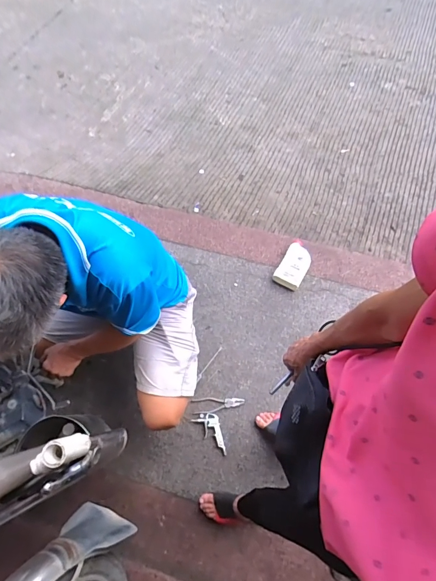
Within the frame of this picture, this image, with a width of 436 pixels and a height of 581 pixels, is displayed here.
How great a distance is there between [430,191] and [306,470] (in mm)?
2155

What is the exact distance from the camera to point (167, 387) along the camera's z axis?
1013 millimetres

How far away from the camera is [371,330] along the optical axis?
0.459 meters

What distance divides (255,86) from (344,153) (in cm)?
87.2

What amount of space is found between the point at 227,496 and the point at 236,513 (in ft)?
0.226

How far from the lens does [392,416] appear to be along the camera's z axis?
0.337m

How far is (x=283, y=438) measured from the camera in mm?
502

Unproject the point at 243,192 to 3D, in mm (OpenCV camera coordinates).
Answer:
(141, -545, 1901)

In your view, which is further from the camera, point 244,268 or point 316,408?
point 244,268

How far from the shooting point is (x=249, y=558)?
1074 millimetres

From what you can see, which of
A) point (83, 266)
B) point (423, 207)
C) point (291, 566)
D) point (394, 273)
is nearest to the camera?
point (83, 266)

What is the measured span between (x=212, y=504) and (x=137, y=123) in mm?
2252

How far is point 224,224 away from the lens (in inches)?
67.20

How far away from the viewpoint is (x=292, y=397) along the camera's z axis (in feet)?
1.685

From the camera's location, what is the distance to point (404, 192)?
2.053 metres

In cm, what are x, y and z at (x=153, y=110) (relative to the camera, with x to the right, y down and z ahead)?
(-44.2, -122.7, 233.5)

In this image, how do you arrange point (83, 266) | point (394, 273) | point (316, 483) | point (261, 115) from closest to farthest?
point (316, 483) → point (83, 266) → point (394, 273) → point (261, 115)

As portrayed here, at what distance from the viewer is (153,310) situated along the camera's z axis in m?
0.835

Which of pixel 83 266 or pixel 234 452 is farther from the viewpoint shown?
pixel 234 452

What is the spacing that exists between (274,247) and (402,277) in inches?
22.89

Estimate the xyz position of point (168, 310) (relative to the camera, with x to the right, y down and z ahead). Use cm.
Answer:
(-15.5, 6.2, 107.4)

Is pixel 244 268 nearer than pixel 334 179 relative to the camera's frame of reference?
Yes

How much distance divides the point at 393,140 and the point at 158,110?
61.57 inches
